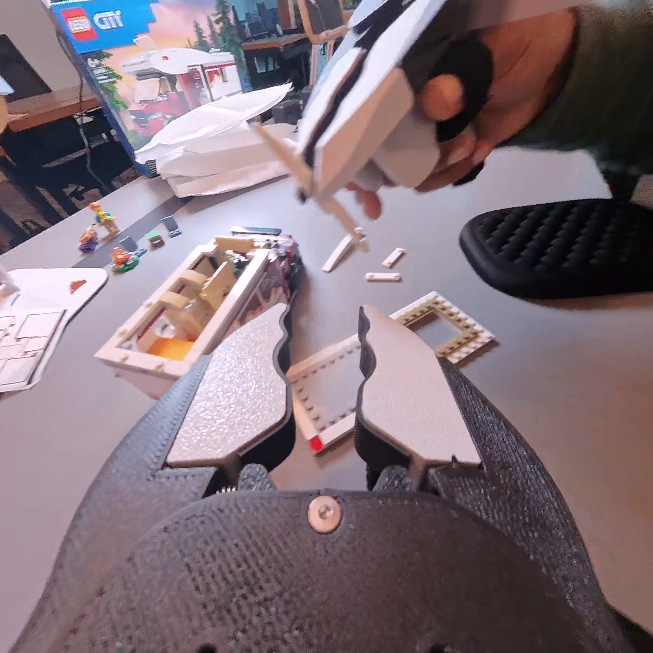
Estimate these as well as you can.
- The surface at x=650, y=282 — depth?
- Roughly 0.221 m from the viewpoint.
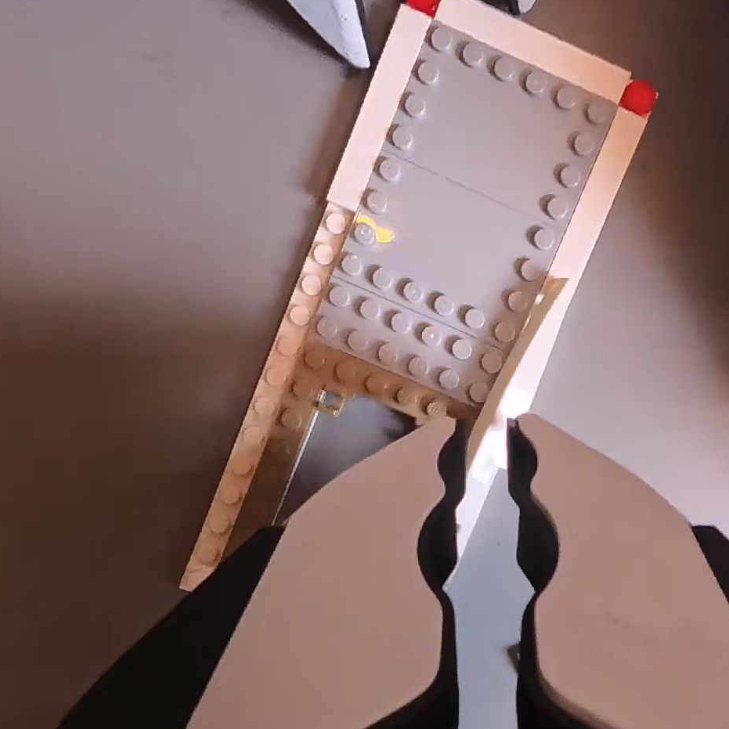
- The surface at x=240, y=208 — depth?
- Roughly 0.175 m from the viewpoint.
